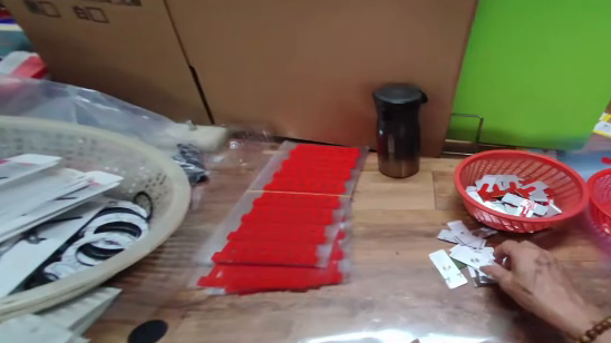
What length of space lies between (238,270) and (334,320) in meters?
0.14

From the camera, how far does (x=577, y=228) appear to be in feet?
1.34

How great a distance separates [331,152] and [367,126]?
9.0 cm

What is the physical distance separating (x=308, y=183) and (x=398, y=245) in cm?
20.0

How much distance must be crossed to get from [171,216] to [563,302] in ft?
1.40

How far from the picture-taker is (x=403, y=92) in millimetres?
476

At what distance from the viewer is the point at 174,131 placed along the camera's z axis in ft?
2.40

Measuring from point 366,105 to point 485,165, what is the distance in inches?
9.49

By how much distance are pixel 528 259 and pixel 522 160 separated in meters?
0.27

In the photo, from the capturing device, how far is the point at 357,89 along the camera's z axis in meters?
0.57

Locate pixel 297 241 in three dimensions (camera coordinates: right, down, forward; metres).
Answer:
(-0.007, 0.121, 0.487)

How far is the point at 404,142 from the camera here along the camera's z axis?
21.15 inches

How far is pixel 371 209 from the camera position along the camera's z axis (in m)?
0.53

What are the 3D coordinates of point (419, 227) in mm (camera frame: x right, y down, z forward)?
(155, 106, 475)

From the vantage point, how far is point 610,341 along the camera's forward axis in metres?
0.21

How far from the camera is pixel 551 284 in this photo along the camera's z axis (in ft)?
0.88

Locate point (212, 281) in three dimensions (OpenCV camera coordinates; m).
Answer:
(-0.100, 0.171, 0.471)

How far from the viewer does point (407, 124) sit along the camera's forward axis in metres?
0.52
